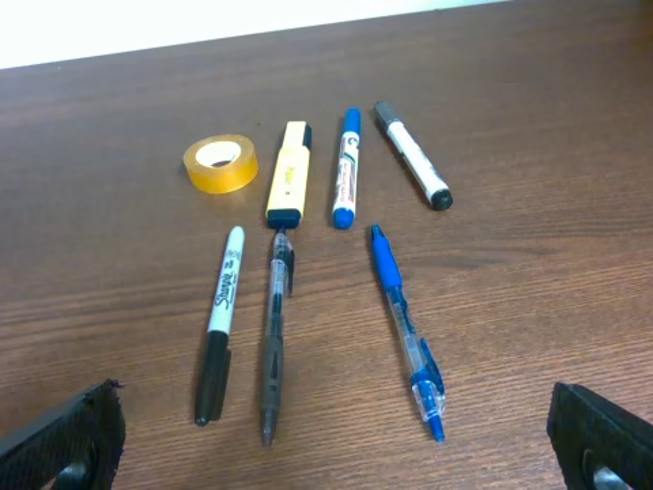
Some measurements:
Prompt: Say whether pixel (544,338) is located less than 500 millimetres from the camera that shot this.
Response: yes

Prompt: How far away does pixel (333,364) sit from the point where this was shot in millimeters?
Response: 242

Prompt: how far away is pixel (487,335) from the camera in this shot
Give it in millimeters.
Response: 246

Prompt: I need the depth offset of pixel (585,68) relative to pixel (246,151), please. Give it in millimeters.
Response: 87

Prompt: What's the depth of pixel (415,207) in this frame in millimeters?
Response: 320

Prompt: How far back from the lens is pixel (416,166) in millimeters?
Response: 330

